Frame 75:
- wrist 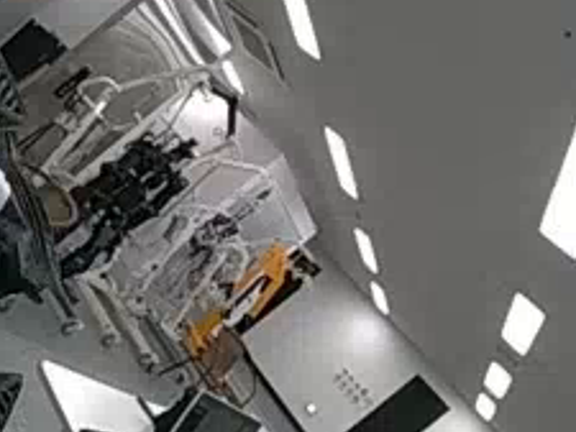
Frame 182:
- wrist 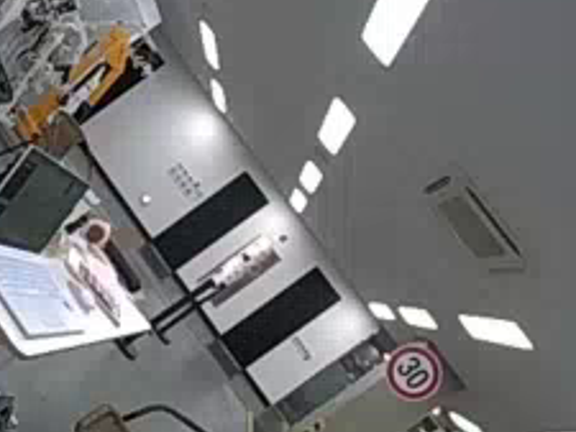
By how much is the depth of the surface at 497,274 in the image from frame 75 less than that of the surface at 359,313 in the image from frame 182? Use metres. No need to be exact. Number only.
4.3

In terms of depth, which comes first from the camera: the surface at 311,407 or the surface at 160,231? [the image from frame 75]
surface at 160,231

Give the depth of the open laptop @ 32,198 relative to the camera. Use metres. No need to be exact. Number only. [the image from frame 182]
1.2

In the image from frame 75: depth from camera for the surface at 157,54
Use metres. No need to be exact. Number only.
5.0

